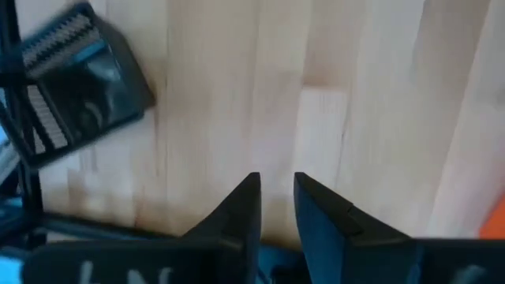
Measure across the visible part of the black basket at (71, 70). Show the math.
Actual size ≈ 11.8 cm
Edges: (38, 32), (92, 140)
Size in the image = √((92 − 38)² + (140 − 32)²) = 121 px
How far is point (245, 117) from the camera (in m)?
0.265
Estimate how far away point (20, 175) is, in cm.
33.1
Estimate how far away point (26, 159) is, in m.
0.265
